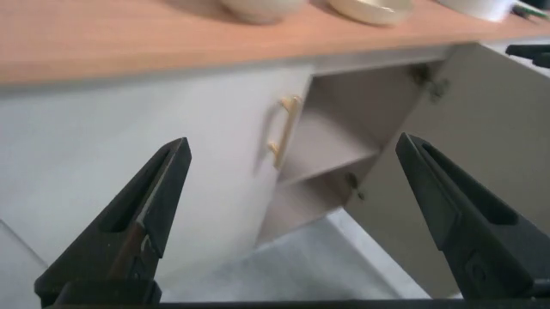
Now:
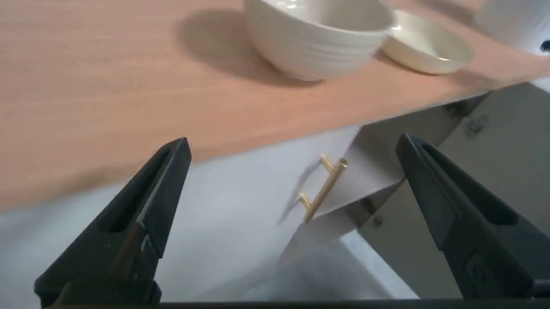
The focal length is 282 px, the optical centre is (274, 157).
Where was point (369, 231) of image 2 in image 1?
[354, 206]
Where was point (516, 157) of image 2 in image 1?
[475, 115]
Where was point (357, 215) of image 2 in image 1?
[340, 190]
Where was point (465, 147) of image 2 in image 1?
[431, 111]
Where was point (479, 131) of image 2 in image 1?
[441, 95]
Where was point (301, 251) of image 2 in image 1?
[288, 225]
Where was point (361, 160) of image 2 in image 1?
[340, 133]
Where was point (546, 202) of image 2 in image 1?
[502, 155]
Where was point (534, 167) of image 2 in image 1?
[490, 123]
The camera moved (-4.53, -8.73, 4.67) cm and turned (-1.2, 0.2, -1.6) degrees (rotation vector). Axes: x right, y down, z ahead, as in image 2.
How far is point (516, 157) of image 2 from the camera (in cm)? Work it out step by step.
In image 1: (475, 115)
Lens distortion: small
With the camera's turn undone = (475, 115) rotated by (1.2, -0.2, 1.6) degrees = (475, 115)
Disparity in y = 115 - 157 = -42 px
Pixels from centre = 115 - 157 = -42 px
Depth = (focal length · move down - pixels from centre · move ahead) / disparity = (282 · (-8.73) - (-42) · 4.67) / (-42) = (-2461.86 - (-196.14)) / (-42) = -2265.72 / (-42) = 53.9 cm
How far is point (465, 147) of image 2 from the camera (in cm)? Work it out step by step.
In image 1: (431, 111)
Lens distortion: small
With the camera's turn undone = (431, 111) rotated by (1.2, -0.2, 1.6) degrees = (432, 109)
Disparity in y = 109 - 147 = -38 px
Pixels from centre = 109 - 157 = -48 px
Depth = (focal length · move down - pixels from centre · move ahead) / disparity = (282 · (-8.73) - (-48) · 4.67) / (-38) = (-2461.86 - (-224.16)) / (-38) = -2237.7 / (-38) = 58.9 cm
